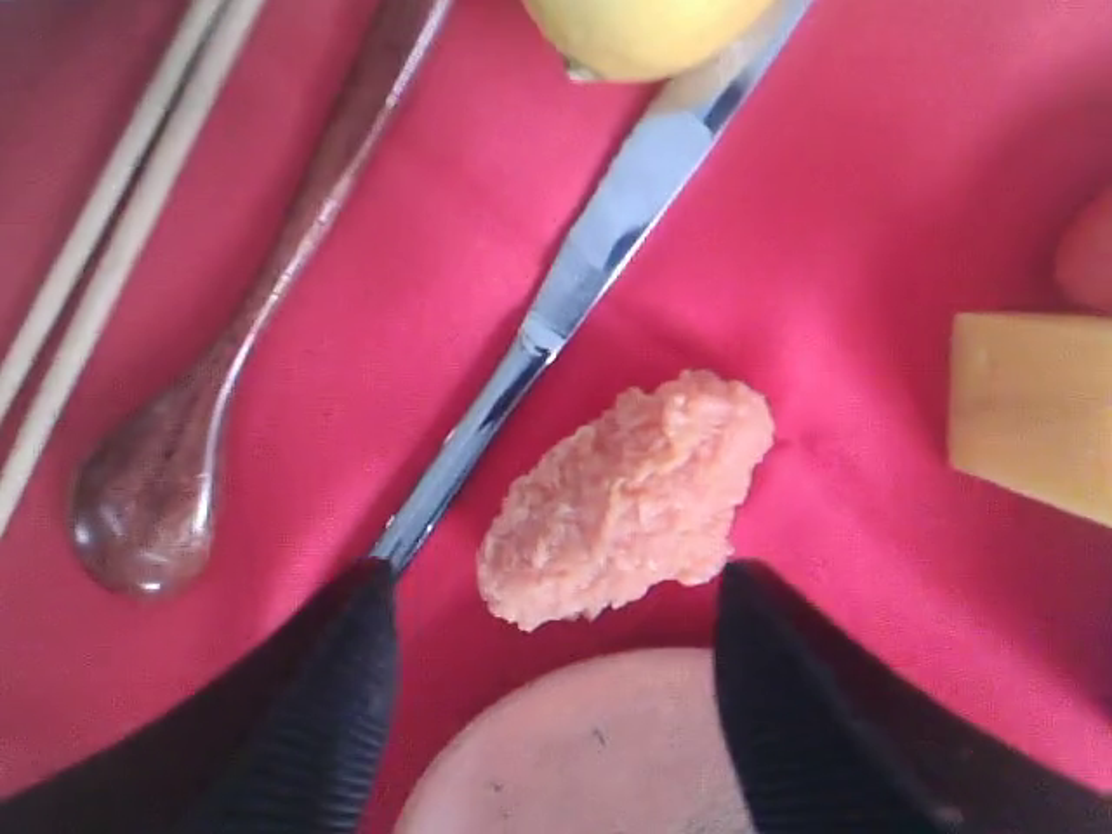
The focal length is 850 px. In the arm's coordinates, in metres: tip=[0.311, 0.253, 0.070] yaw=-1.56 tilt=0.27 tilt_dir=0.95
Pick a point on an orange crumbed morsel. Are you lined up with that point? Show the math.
Orange crumbed morsel: at (622, 511)
Where the gripper would land: (616, 496)
Gap right in the picture ≈ 0.002 m
Gap up in the picture ≈ -0.003 m
Picture right, in the arm's axes = (cos(yaw), sin(yaw)) = (cos(-1.56), sin(-1.56)) = (0.011, -1.000)
Picture up, in the arm's axes = (-sin(yaw), cos(yaw)) = (1.000, 0.011)
Move = gap right × picture right + gap up × picture up = 0.002 × (0.011, -1.000) + (-0.003) × (1.000, 0.011) = (-0.003, -0.002) m
Target = tip + move = (0.311, 0.253) + (-0.003, -0.002) = (0.308, 0.251) m
Distance to move = √((-0.003)² + (-0.002)²) = 0.004 m
Lined up (within 0.02 m)? 0.004 < 0.02, so yes
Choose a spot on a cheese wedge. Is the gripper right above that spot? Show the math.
Cheese wedge: at (1029, 374)
Where the gripper would land: (616, 496)
Gap right in the picture ≈ 0.074 m
Gap up in the picture ≈ 0.029 m
Picture right, in the arm's axes = (cos(yaw), sin(yaw)) = (cos(-1.56), sin(-1.56)) = (0.011, -1.000)
Picture up, in the arm's axes = (-sin(yaw), cos(yaw)) = (1.000, 0.011)
Move = gap right × picture right + gap up × picture up = 0.074 × (0.011, -1.000) + 0.029 × (1.000, 0.011) = (0.030, -0.074) m
Target = tip + move = (0.311, 0.253) + (0.030, -0.074) = (0.341, 0.179) m
Distance to move = √(0.030² + (-0.074)²) = 0.080 m
Lined up (within 0.02 m)? 0.080 ≥ 0.02, so no
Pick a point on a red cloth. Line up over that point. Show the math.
Red cloth: at (893, 186)
Where the gripper would land: (616, 496)
Gap right in the picture ≈ 0.052 m
Gap up in the picture ≈ 0.063 m
Picture right, in the arm's axes = (cos(yaw), sin(yaw)) = (cos(-1.56), sin(-1.56)) = (0.011, -1.000)
Picture up, in the arm's axes = (-sin(yaw), cos(yaw)) = (1.000, 0.011)
Move = gap right × picture right + gap up × picture up = 0.052 × (0.011, -1.000) + 0.063 × (1.000, 0.011) = (0.064, -0.051) m
Target = tip + move = (0.311, 0.253) + (0.064, -0.051) = (0.375, 0.202) m
Distance to move = √(0.064² + (-0.051)²) = 0.082 m
Lined up already (within 0.02 m)? 0.082 ≥ 0.02, so no
